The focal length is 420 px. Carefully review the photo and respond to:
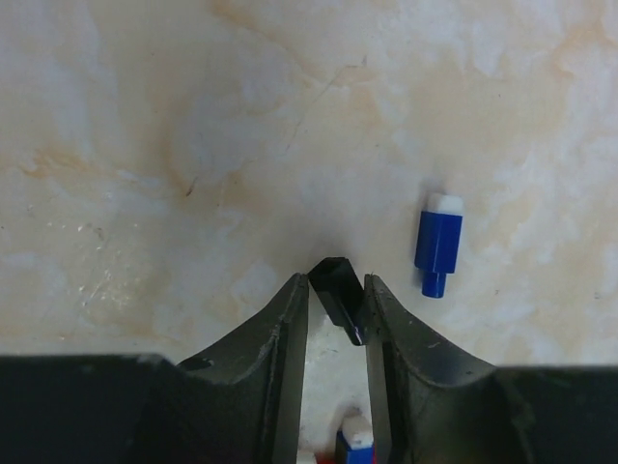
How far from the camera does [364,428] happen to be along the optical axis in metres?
0.163

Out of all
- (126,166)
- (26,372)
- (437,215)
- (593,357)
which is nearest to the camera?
(26,372)

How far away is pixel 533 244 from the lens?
0.184 meters

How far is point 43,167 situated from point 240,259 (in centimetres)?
6.6

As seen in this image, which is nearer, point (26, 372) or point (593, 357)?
point (26, 372)

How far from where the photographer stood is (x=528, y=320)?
0.190m

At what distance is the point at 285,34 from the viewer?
0.144 metres

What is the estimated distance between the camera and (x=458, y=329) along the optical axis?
179 millimetres

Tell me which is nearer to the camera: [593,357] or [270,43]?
[270,43]

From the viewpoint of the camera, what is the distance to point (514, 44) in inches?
6.63

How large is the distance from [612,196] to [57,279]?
9.36 inches

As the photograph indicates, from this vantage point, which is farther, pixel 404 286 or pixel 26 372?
pixel 404 286

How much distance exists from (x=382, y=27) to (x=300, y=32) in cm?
3.2

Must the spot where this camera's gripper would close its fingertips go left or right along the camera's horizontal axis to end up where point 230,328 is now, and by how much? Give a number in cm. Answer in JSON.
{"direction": "left", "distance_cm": 3.8}

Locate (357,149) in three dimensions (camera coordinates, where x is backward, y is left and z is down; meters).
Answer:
(-0.156, -0.019, -0.031)

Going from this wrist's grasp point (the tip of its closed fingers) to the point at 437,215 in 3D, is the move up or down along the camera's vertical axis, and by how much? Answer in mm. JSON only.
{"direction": "up", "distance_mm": 26}

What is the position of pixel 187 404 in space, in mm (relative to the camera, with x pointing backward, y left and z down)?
(-40, 11, 16)

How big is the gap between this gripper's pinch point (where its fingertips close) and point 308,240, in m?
0.020

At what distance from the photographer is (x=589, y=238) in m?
0.193

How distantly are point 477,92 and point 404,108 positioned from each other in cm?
3.5

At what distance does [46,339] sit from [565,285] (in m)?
0.215

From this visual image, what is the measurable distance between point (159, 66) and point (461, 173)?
0.391 feet

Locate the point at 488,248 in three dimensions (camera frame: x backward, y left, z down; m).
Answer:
(-0.178, -0.079, 0.007)

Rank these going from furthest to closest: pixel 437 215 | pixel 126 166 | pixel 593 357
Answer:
pixel 593 357 → pixel 437 215 → pixel 126 166

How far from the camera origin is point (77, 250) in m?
0.136

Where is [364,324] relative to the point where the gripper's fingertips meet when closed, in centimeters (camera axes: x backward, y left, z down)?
(-0.1, -1.1, 1.4)

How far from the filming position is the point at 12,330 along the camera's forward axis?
134 millimetres
